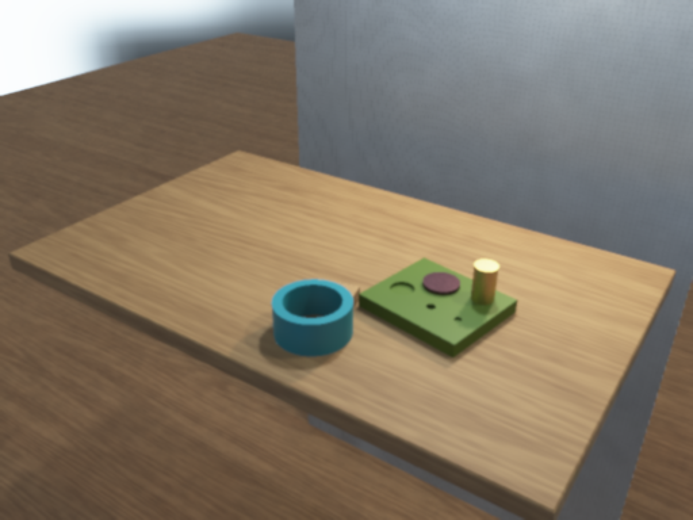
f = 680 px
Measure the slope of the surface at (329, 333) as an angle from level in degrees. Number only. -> 90
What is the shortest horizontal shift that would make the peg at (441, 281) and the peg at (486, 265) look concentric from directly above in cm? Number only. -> 6.1
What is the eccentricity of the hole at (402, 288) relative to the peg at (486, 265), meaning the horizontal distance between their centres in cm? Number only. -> 10.8
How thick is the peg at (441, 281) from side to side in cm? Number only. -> 5.1
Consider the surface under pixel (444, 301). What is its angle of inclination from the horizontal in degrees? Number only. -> 2
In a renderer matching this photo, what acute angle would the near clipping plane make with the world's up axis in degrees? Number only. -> 30
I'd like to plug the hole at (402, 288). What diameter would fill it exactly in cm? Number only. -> 3.4
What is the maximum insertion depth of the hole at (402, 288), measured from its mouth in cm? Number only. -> 0.5
